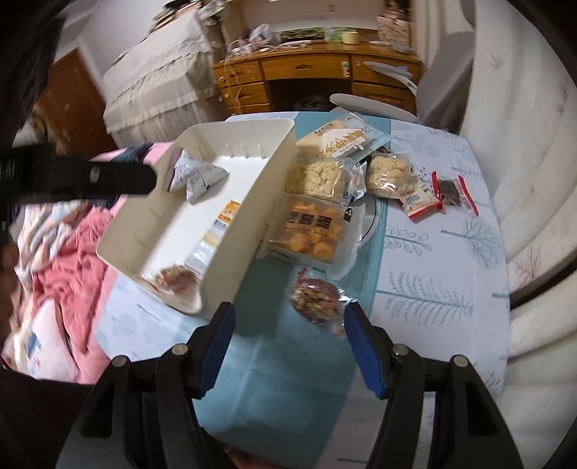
Q1. How far back from the lens is the nut packet located at (315, 297) (centimetres)? No need to be exact. Tell me briefly.
A1. Somewhere near 23 cm.

Q2. How far does the camera sit from the spot at (245, 390) (centimetres)? No need to be exact. Tell me briefly.
A2. About 22 cm.

Q3. Please report the distance between the lens and the spot at (422, 321). Use centimetres. No need to be exact. Tell me briefly.
A3. 22 cm.

Q4. Looking at this photo, is the spot at (462, 279) or the spot at (336, 149) farther from where the picture was taken? Tell me briefly.
A4. My answer is the spot at (336, 149).

Q5. Give me the range from the camera to the spot at (239, 121). Use centimetres. No need to be exact. Tell me briefly.
A5. The spot at (239, 121) sits about 34 cm away.

Q6. Check whether the spot at (276, 371) lies at a greater depth than the spot at (461, 199).
A6. no

